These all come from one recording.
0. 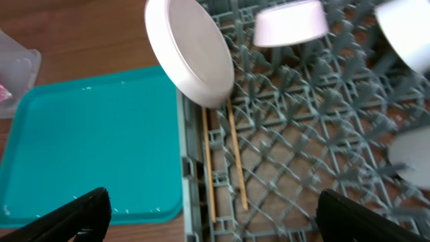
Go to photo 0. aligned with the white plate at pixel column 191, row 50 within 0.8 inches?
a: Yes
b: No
b: No
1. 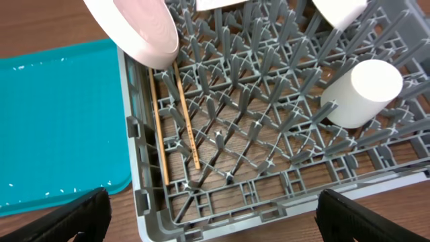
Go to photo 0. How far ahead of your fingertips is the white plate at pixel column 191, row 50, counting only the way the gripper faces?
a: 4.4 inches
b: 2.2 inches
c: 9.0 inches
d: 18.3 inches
c: 9.0 inches
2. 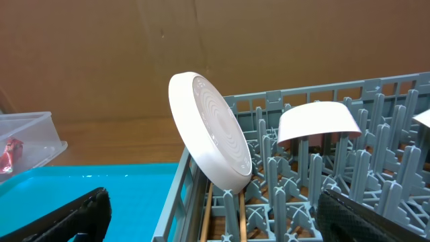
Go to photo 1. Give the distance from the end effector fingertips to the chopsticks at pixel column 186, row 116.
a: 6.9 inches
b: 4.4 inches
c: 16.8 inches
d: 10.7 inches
d: 10.7 inches
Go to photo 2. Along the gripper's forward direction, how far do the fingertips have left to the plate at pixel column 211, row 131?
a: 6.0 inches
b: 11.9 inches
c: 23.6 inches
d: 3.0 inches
a: 6.0 inches
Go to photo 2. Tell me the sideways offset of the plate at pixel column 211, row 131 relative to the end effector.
0.1 inches left
